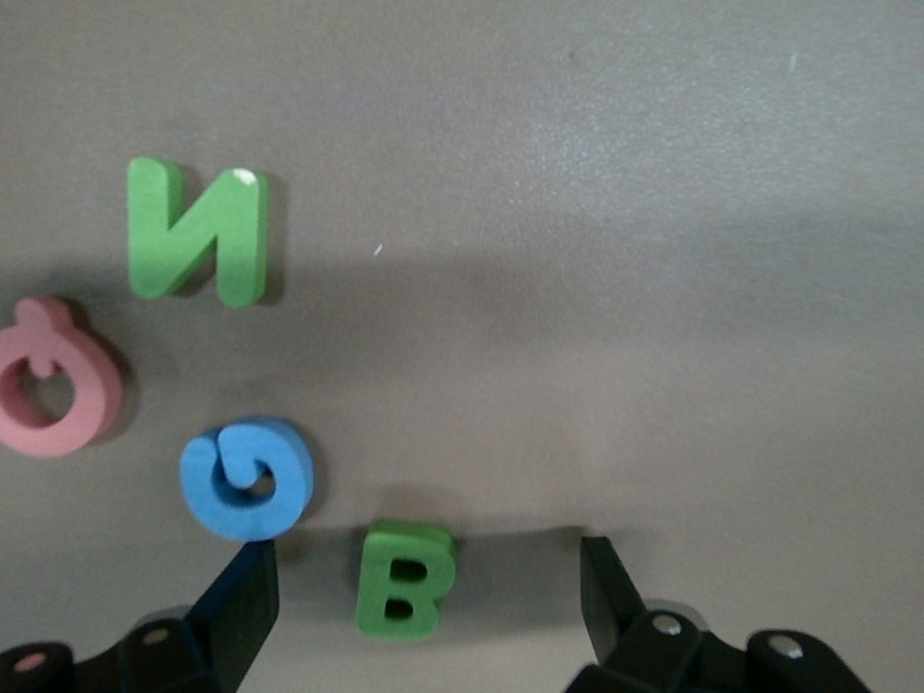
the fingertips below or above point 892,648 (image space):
above
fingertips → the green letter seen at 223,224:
10.5 cm
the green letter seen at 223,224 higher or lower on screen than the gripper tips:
higher
